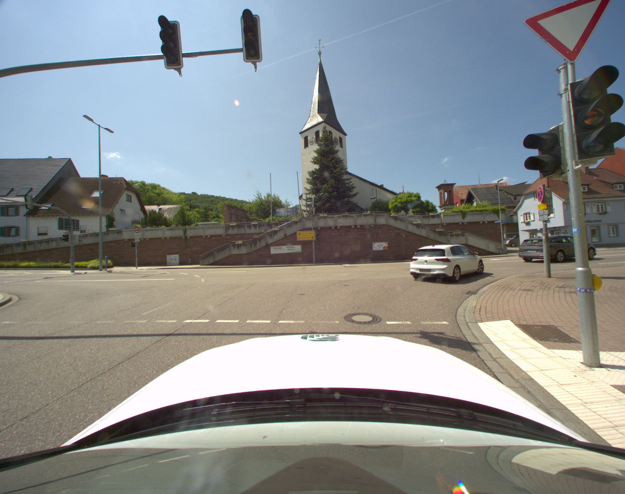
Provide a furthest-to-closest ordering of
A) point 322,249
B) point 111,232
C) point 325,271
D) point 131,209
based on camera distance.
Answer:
point 131,209
point 111,232
point 322,249
point 325,271

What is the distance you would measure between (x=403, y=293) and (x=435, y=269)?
93.8 inches

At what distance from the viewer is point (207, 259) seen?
1050 inches

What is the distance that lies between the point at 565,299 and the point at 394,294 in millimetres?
3831

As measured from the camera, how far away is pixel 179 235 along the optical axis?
2917 centimetres

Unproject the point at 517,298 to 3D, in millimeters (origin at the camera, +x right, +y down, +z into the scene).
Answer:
(4942, 1272, 5760)

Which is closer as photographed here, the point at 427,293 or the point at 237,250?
the point at 427,293

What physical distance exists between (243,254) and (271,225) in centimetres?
505

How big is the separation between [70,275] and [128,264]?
13.7m

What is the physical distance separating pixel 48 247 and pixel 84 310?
34772 millimetres

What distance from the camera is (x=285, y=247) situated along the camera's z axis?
87.5 ft

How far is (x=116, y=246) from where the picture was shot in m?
29.1

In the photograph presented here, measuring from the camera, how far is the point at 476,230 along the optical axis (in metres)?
28.9

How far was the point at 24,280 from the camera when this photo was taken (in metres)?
14.4

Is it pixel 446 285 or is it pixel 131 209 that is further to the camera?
pixel 131 209

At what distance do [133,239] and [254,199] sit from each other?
2245 cm

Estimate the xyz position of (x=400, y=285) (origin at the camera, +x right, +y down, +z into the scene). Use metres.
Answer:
(3.07, 1.47, 8.61)

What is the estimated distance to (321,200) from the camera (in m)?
32.0

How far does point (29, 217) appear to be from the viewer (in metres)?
32.5

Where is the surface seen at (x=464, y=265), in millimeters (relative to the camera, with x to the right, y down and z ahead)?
(6019, 792, 9514)

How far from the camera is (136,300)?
7.35m

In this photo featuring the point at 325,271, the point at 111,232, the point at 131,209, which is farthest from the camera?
the point at 131,209

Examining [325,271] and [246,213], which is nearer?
[325,271]
